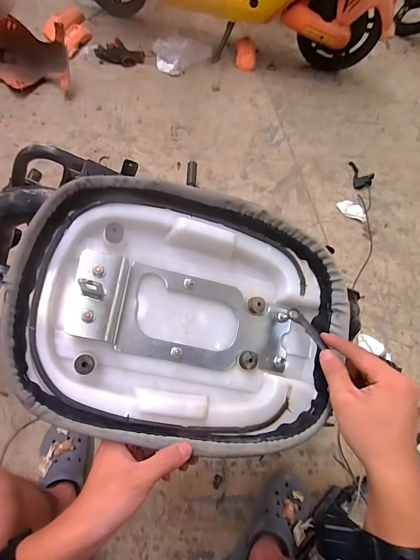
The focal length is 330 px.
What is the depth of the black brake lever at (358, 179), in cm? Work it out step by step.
Endpoints: (354, 163), (355, 190)
Physical size: about 10.5 cm
Size in pixels = sqrt((355 - 354)^2 + (190 - 163)^2) = 27 px
Depth = focal length * physical size / size in pixels = 330 * 10.5 / 27 = 128.3 cm
